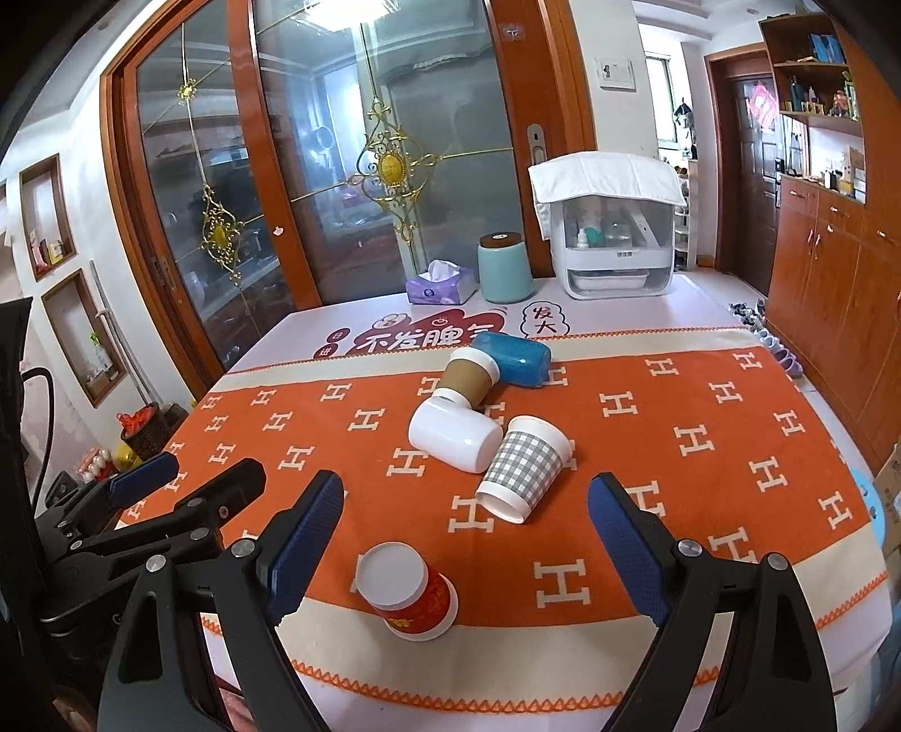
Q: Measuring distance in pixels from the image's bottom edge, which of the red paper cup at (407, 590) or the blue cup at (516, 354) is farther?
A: The blue cup.
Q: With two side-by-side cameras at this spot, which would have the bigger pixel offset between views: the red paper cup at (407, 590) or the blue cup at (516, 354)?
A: The red paper cup.
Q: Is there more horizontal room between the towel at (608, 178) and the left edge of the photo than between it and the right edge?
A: Yes.
